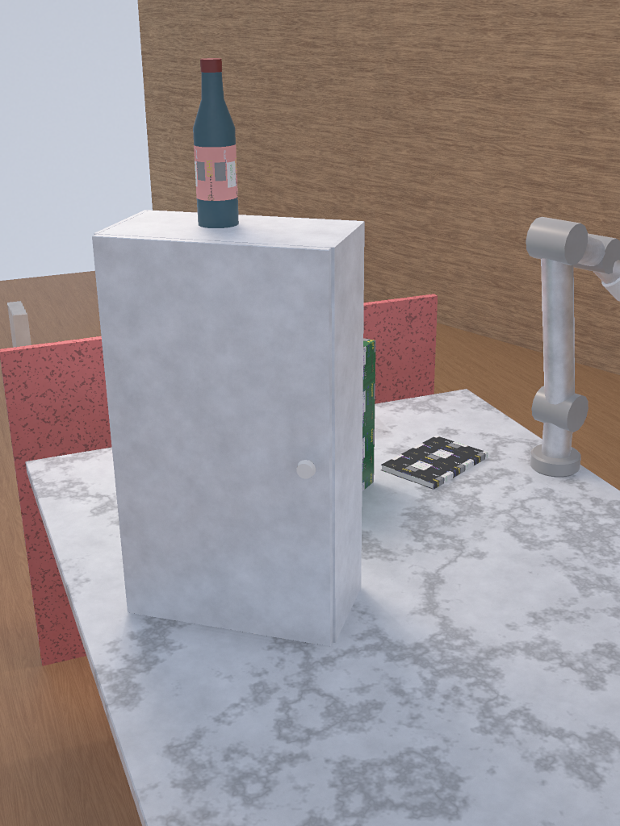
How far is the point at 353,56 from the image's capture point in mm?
5261

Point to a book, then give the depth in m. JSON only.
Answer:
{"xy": [434, 461], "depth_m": 2.181}

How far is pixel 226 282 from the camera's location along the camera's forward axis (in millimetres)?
1411

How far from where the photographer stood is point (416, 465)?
85.17 inches

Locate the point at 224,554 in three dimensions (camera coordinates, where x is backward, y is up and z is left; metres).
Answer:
(-1.585, -0.220, 0.133)

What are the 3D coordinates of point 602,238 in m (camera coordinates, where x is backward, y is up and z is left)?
(-2.241, 0.384, -0.642)

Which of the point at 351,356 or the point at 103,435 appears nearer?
the point at 351,356

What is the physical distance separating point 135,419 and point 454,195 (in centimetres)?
376.0

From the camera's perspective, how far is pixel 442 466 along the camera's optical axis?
215.8 cm

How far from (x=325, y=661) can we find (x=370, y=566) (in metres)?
0.286

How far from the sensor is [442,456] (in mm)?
2206

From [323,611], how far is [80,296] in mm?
4591

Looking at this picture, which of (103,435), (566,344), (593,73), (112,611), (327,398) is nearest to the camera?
(327,398)

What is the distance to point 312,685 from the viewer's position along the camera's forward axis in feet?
4.952

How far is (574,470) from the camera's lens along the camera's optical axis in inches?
84.18

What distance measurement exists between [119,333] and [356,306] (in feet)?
1.148

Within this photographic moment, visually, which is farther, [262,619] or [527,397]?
[527,397]

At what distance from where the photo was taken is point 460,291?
5146 mm
